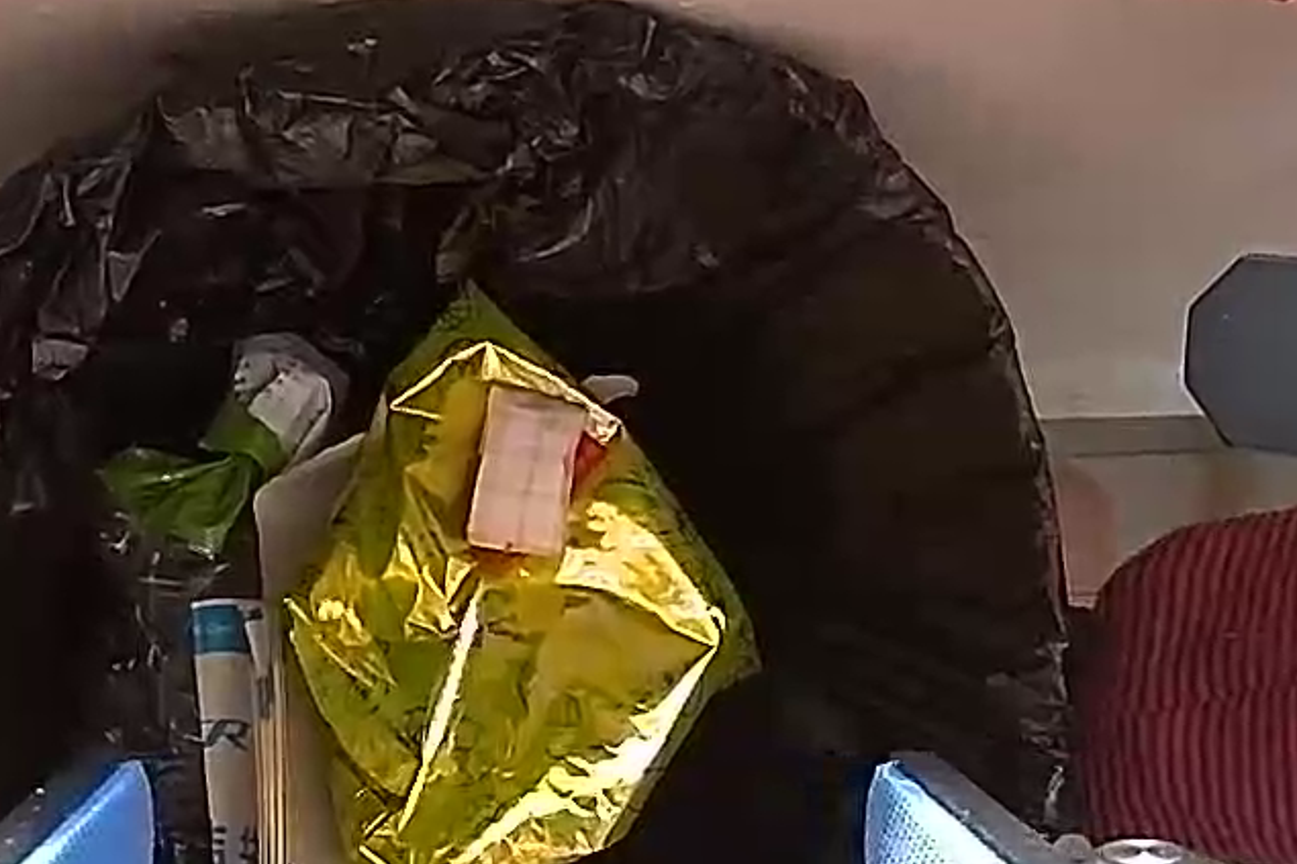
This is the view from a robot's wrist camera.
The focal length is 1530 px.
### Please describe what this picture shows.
The picture shows a bin lined with a black plastic bag and holding discarded items, including a shiny gold wrapper, with part of a gripper visible at the bottom edge.

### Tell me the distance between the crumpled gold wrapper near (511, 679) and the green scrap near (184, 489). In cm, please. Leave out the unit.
11

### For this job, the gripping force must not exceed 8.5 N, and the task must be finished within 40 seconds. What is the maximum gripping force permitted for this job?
The maximum permitted gripping force is 8.5 N.

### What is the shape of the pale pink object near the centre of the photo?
The pale pink object is roughly rectangular.

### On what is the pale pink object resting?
On the gold wrapper

